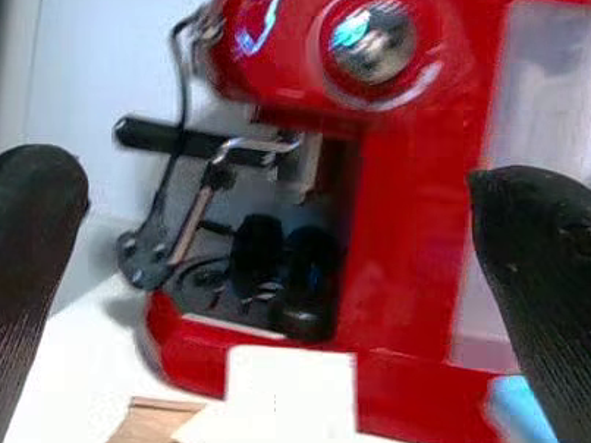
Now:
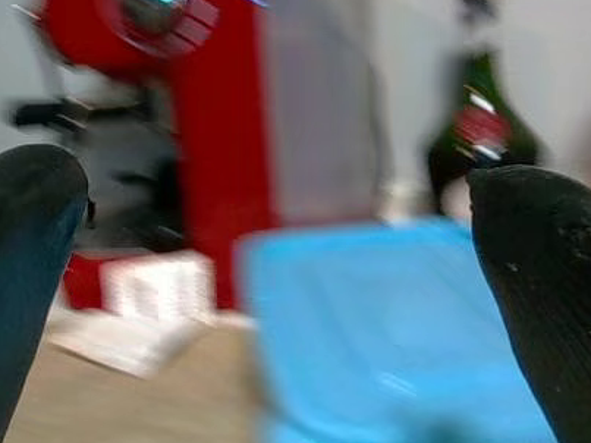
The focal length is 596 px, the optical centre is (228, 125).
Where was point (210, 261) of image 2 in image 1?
[366, 372]
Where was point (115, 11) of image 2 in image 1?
[318, 48]
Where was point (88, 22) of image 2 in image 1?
[281, 56]
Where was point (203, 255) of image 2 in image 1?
[359, 364]
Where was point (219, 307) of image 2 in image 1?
[367, 429]
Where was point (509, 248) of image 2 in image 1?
on the gripper
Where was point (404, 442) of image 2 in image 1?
out of view
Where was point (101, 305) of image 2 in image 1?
[219, 396]
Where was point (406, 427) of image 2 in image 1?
out of view
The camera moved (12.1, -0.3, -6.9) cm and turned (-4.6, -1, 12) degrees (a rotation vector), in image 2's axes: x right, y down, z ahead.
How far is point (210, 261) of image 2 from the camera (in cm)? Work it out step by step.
Match in image 1: (366, 372)
Lens distortion: small
Corrected for the turn = (366, 372) rotated by (4.6, 1, -12) degrees = (415, 285)
Parallax in x = 415 - 210 = 205 px
Pixels from centre = 415 - 228 = 187 px
Depth = (focal length · move right - pixels from centre · move ahead) / parallax = (596 · 12.1 - 187 · (-6.9)) / 205 = (7211.6 - (-1290.3)) / 205 = 8501.9 / 205 = 41.5 cm
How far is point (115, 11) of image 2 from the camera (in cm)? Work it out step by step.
Match in image 1: (318, 48)
Lens distortion: small
Corrected for the turn = (318, 48) rotated by (4.6, 1, -12) degrees = (307, -20)
Parallax in x = 307 - 115 = 192 px
Pixels from centre = 307 - 228 = 79 px
Depth = (focal length · move right - pixels from centre · move ahead) / parallax = (596 · 12.1 - 79 · (-6.9)) / 192 = (7211.6 - (-545.1)) / 192 = 7756.7 / 192 = 40.4 cm
